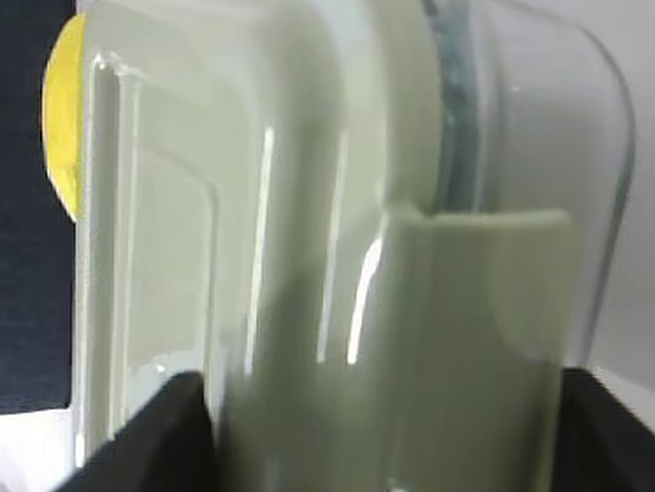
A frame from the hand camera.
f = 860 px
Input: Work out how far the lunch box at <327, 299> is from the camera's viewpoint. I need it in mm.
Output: 100 mm
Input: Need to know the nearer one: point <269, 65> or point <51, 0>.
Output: point <269, 65>
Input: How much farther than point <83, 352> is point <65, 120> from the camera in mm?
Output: 63 mm
